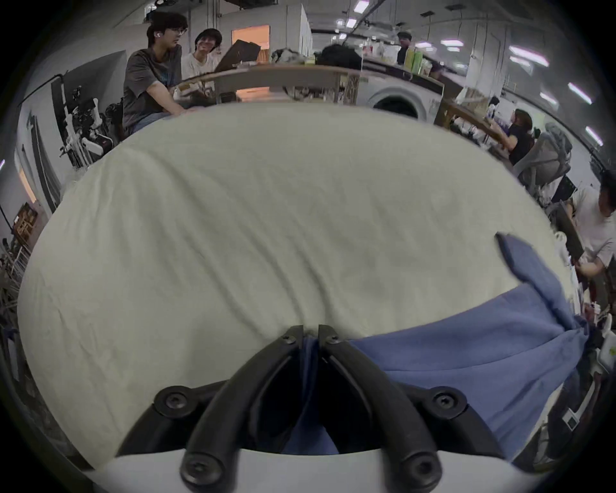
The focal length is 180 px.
The spot at pixel <247, 107> and the spot at pixel <190, 123>: which of them is farther from the lens?
A. the spot at pixel <247, 107>
B. the spot at pixel <190, 123>
A.
How far apart, point to point, are the spot at pixel <190, 123> and the spot at pixel <445, 121>?
A. 871 mm
B. 1548 mm
B.
Distance, the spot at pixel <247, 107> to the spot at pixel <221, 95>?
A. 681 mm
B. 1189 mm
C. 390 mm
D. 2078 mm
A.
Distance, the spot at pixel <381, 105> to the spot at pixel <359, 104>?
A. 332 mm
B. 70 mm
C. 152 mm
C.
What's the distance from my viewpoint to the spot at pixel <381, 105>?
A. 480 mm
B. 892 mm
B.
